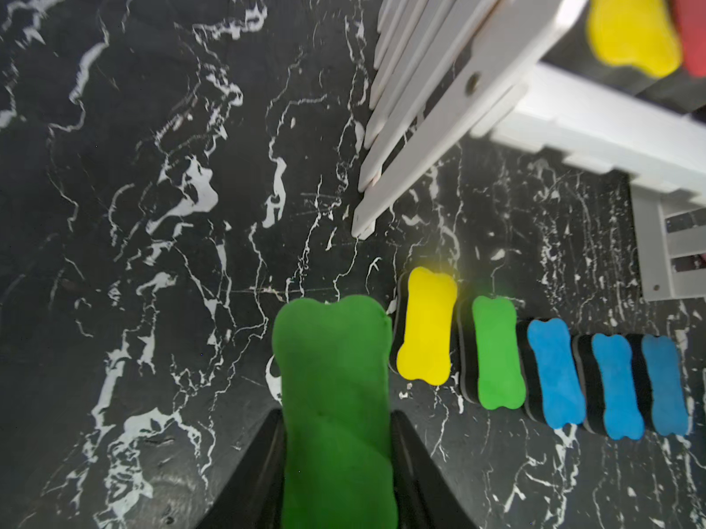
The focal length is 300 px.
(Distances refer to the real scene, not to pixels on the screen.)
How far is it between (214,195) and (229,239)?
0.104ft

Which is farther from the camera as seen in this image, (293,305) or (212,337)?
(212,337)

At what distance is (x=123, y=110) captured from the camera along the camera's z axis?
19.6cm

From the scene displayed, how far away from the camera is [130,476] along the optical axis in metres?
0.161

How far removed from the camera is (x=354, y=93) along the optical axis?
0.815 ft

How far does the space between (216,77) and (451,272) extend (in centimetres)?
23.0

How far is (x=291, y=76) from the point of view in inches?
9.28

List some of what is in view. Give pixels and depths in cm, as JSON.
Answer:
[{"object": "worktop", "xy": [109, 228], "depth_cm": 18.0}, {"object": "green eraser", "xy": [332, 357], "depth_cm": 8.9}]

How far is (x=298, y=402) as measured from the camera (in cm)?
8.5

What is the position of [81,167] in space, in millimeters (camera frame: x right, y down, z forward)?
(-176, -59, 182)

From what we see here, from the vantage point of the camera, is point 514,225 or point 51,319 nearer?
point 51,319

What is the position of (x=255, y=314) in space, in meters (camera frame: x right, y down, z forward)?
(-0.065, 0.031, 0.194)

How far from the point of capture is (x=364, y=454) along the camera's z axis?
0.082m

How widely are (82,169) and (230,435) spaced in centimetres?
18.4

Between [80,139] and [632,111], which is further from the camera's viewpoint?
[80,139]

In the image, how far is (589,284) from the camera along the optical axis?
0.275 m

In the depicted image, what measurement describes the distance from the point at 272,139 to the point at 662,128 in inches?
8.22

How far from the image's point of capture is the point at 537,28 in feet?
0.244
